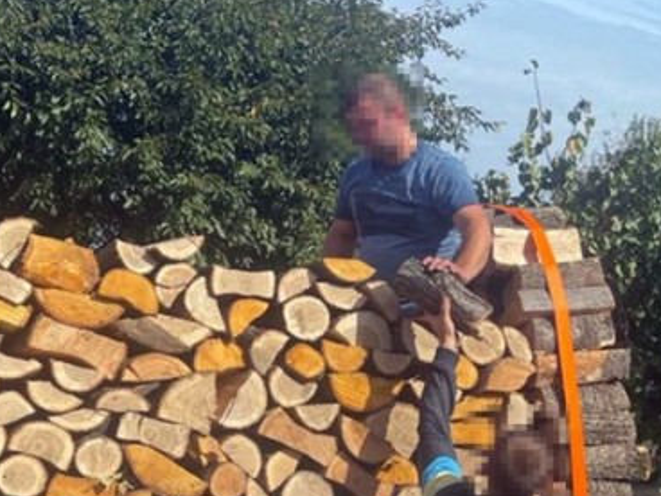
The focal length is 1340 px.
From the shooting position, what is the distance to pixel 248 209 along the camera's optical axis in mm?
9552

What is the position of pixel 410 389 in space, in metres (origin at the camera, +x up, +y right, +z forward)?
(-0.42, 0.24, 4.01)

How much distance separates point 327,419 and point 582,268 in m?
1.08

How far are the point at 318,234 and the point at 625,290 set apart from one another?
7.58ft

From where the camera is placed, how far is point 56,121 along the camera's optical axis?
9.12 m

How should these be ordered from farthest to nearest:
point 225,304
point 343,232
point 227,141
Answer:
point 227,141 > point 343,232 > point 225,304

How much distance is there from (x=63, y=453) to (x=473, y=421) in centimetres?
126

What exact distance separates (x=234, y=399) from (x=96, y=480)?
46cm

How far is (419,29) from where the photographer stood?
33.7ft

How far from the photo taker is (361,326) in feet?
13.1

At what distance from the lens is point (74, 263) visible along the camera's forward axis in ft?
12.1

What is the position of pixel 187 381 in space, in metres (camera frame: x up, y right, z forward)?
(-0.38, -0.40, 3.77)

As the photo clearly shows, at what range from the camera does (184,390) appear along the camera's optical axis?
12.3 feet

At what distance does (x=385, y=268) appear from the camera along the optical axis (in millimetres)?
4375

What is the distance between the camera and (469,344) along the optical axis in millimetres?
4091

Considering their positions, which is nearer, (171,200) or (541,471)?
(541,471)

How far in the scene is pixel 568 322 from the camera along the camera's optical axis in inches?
166

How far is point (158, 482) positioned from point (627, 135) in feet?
19.6

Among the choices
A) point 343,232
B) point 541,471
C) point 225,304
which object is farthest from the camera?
point 343,232

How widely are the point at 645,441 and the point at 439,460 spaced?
5.51 metres

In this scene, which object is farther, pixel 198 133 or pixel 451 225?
pixel 198 133

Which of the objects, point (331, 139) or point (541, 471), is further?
point (331, 139)

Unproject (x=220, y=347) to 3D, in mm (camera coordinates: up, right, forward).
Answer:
(-284, -314, 3817)
